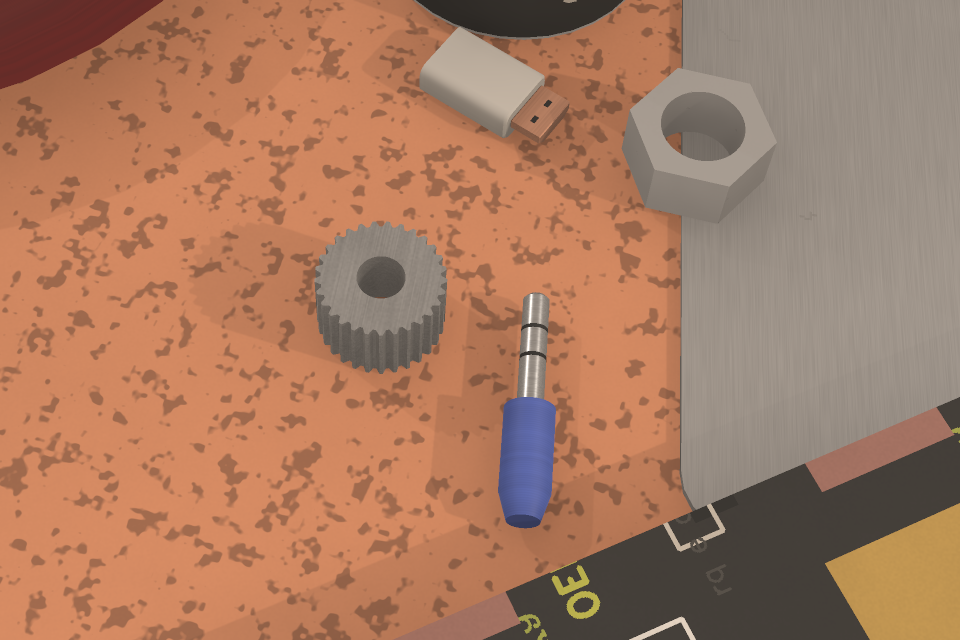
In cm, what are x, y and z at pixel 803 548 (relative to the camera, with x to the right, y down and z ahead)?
(6.9, 4.9, 35.9)

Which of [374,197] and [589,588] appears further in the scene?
[374,197]

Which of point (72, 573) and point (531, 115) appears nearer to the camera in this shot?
point (72, 573)

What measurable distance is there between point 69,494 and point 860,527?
17.5cm

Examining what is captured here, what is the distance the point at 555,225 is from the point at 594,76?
0.158 ft

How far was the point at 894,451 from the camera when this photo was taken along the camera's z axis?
0.371 meters

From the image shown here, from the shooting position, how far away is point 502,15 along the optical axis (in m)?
0.437

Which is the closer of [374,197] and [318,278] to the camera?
[318,278]

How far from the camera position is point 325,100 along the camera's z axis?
0.438 meters

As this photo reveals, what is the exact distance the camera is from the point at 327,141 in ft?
1.416

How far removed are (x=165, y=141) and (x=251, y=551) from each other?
114mm

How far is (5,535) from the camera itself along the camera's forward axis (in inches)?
14.78

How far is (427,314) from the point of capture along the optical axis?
387 mm

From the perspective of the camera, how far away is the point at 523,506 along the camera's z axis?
374mm

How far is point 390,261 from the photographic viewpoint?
15.54 inches

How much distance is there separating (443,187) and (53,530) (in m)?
0.128

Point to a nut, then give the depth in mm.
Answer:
[710,117], 429 mm

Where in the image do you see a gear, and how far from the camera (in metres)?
[380, 275], 0.401 metres

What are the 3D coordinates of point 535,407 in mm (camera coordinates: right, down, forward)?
(13, 20, 384)
